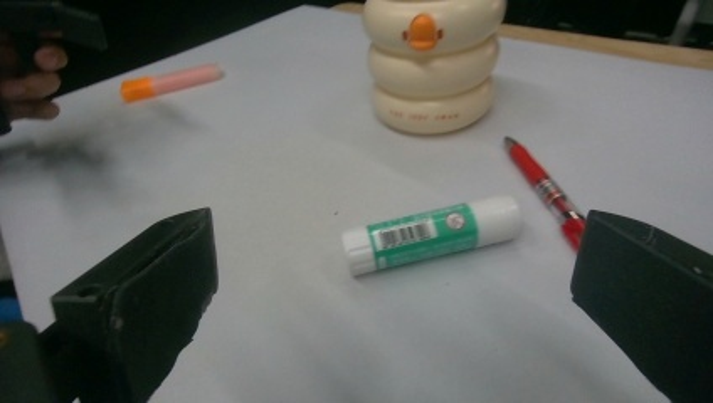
Operator: Say the depth of the cream ringed pen holder located at column 433, row 64.
1. 6.4cm
2. 12.7cm
3. 25.2cm
4. 3.2cm
Robot: 3
Operator: Compute the depth difference, the red pen located at column 542, row 185 minus the spot at pixel column 508, row 323.
1. 3.8cm
2. 5.4cm
Robot: 2
Operator: Estimate how far from the lens the green-and-white glue stick located at column 433, row 234 is.
1. 28.9cm
2. 19.0cm
Robot: 2
Operator: Judging from the image, how far is the cream ringed pen holder located at column 433, row 64 from the orange cap located at column 138, row 89?
1. 35.5cm
2. 10.1cm
3. 66.4cm
4. 18.9cm
Robot: 1
